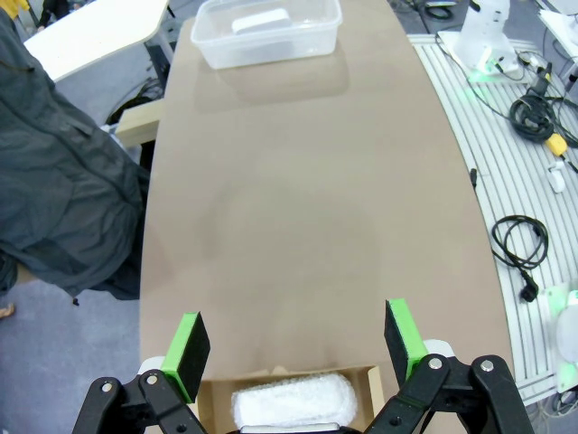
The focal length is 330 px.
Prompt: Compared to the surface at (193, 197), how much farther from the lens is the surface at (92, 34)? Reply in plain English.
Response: I'd say 33.2 cm.

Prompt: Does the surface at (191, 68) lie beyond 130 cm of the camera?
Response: No

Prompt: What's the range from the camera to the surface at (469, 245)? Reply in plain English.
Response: About 48.7 cm.

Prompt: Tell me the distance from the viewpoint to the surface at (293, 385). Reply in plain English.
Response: Somewhere near 36.7 cm.

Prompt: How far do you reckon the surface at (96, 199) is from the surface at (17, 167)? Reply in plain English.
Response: Close to 17.9 cm.

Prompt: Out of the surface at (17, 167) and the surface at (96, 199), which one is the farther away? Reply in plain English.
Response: It's the surface at (96, 199).

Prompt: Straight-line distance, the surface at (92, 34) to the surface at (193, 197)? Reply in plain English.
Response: Approximately 91.0 cm.

